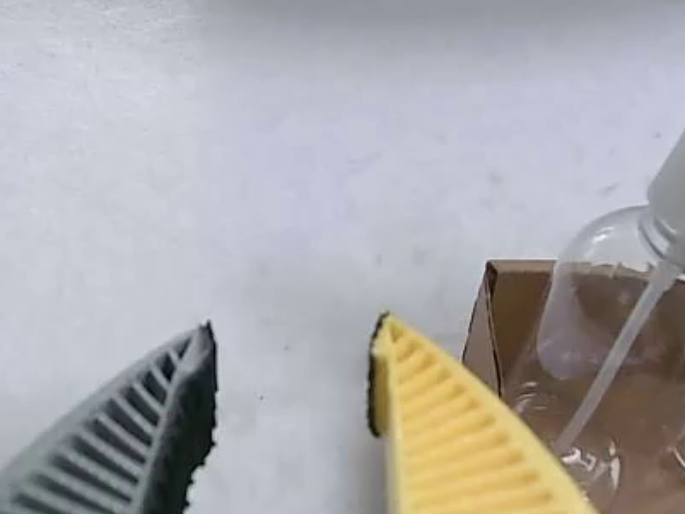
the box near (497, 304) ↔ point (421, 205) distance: 4 inches.
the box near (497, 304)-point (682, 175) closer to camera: Point (682, 175).
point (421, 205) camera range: 12 inches.
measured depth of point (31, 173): 12 inches.
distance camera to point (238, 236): 11 inches.
